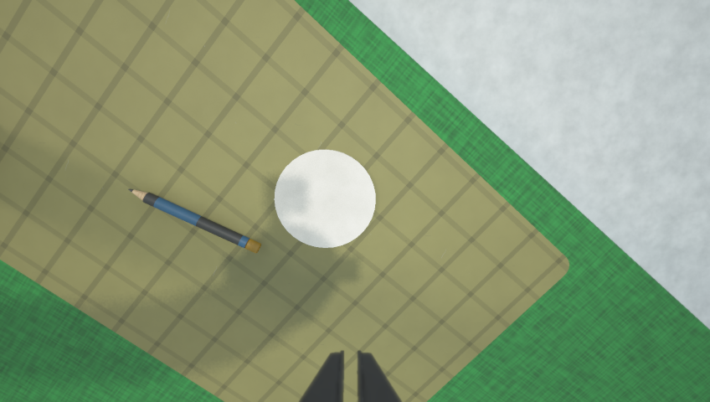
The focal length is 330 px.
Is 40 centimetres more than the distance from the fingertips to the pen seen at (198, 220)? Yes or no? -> yes
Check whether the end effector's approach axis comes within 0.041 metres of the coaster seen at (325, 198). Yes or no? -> yes
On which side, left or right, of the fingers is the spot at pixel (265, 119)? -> left
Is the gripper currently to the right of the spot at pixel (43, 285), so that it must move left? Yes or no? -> yes
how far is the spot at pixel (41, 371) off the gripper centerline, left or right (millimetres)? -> left: 326 millimetres
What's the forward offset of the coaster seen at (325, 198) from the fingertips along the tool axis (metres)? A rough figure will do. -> roughly 0.22 metres
